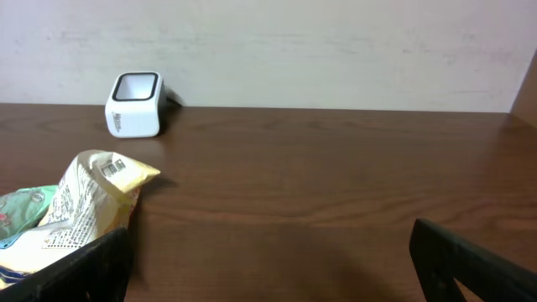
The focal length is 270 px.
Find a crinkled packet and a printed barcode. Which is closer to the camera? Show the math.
Crinkled packet: pixel (96, 196), depth ≈ 25.1 cm
Printed barcode: pixel (112, 168), depth ≈ 31.6 cm
Compare the depths: 25.1 < 31.6
Answer: crinkled packet
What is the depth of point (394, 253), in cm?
28.4
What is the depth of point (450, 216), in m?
0.33
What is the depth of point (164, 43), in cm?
54.4
